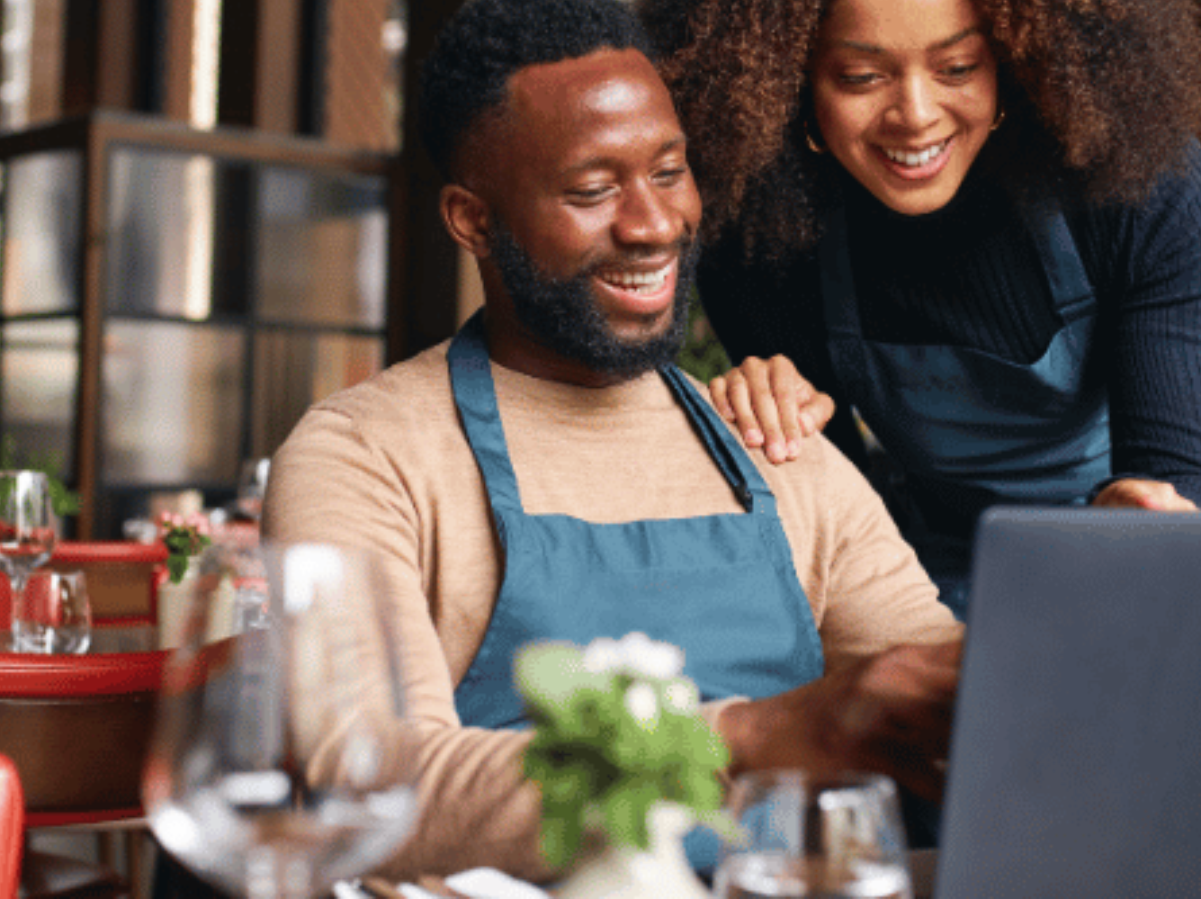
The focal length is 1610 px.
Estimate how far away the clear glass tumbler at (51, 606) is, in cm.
213.1
